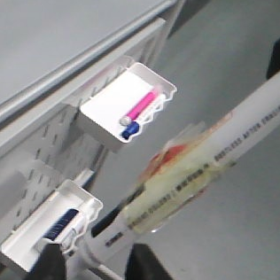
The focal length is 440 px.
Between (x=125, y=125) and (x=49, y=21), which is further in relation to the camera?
(x=125, y=125)

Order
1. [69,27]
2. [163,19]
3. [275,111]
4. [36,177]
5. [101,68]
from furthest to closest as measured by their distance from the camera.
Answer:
[163,19] > [36,177] > [101,68] > [69,27] > [275,111]

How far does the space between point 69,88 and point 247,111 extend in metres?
0.372

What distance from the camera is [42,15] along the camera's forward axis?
338 mm

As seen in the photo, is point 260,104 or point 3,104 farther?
point 3,104

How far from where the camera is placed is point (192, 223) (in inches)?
59.41

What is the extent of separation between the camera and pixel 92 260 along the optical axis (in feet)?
0.567

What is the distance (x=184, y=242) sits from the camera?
1441 millimetres

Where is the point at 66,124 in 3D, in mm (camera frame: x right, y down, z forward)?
(-101, -22, 598)

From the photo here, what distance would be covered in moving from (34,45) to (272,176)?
1640 mm

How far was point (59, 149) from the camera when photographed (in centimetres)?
64.2

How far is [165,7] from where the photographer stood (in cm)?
66.3

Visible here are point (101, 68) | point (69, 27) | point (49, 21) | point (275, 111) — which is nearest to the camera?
point (275, 111)

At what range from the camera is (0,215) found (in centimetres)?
56.7

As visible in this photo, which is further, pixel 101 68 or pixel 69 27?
pixel 101 68

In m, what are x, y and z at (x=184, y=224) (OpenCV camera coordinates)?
(0.150, 0.286, 1.493)

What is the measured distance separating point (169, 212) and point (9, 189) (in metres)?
0.417

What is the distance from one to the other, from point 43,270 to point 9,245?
0.619 m

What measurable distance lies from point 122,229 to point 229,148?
0.049 m

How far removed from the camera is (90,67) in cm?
54.6

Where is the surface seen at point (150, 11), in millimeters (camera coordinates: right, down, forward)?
(13, -180, 620)

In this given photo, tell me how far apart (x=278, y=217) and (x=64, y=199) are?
1.137 meters

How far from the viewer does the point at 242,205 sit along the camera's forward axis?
1.662m
